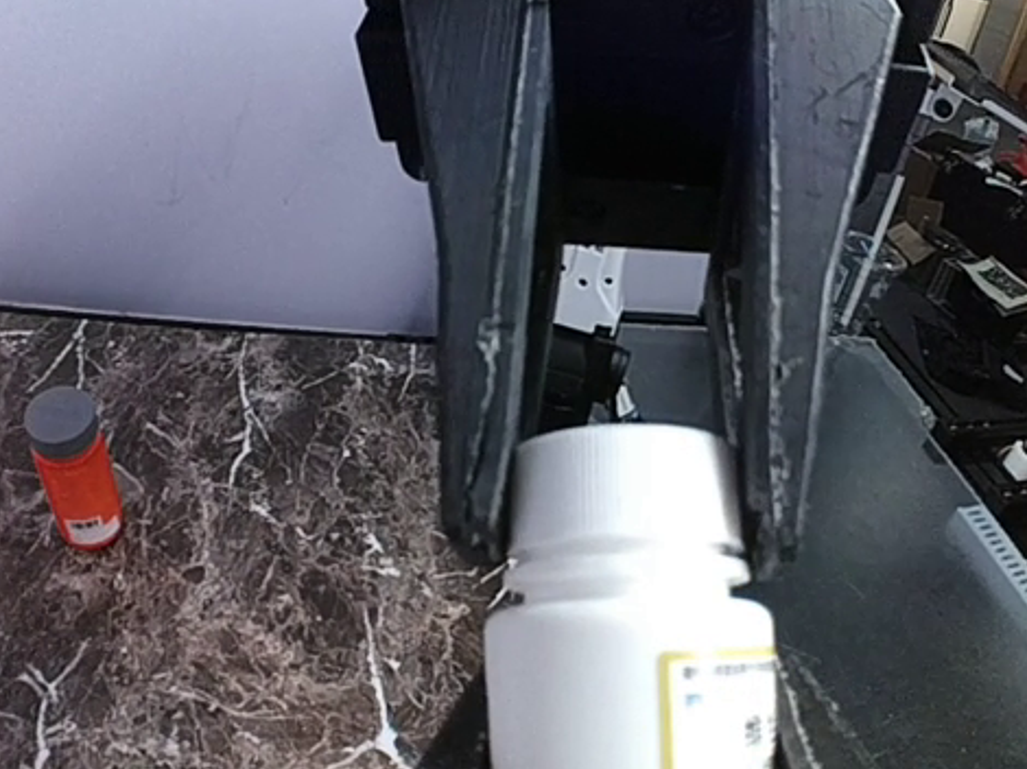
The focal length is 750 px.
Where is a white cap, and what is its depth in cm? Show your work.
Location: (595, 483)
Edges: (513, 489), (734, 487)
Size in the image = √((734 - 513)² + (489 - 487)²) = 221 px
Actual size ≈ 2.5 cm
Depth = focal length × actual size / size in the image = 750 × 2.5 / 221 = 8.5 cm
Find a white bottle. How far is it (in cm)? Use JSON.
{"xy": [630, 669], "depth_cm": 6.6}
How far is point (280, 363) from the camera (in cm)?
64.4
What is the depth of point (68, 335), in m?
0.580
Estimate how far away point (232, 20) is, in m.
0.580
